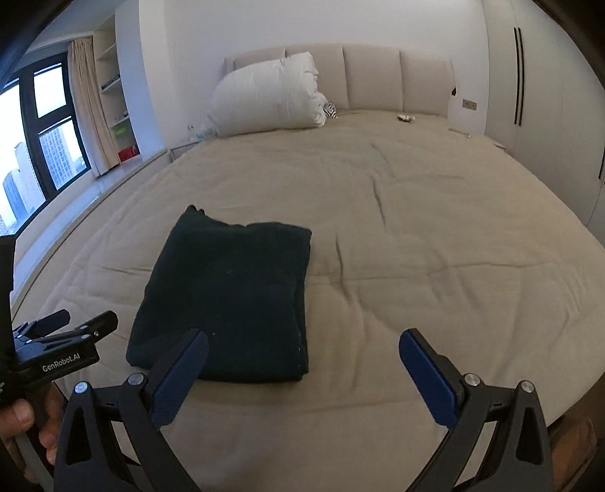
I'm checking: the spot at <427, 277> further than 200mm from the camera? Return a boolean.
True
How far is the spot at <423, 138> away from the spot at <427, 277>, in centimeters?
Approx. 92.4cm.
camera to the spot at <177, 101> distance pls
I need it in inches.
Approx. 64.0in.
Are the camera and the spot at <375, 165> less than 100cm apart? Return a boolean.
True
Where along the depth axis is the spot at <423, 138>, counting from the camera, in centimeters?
Approx. 86.9cm.
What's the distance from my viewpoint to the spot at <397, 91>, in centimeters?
Approx. 159.1cm.
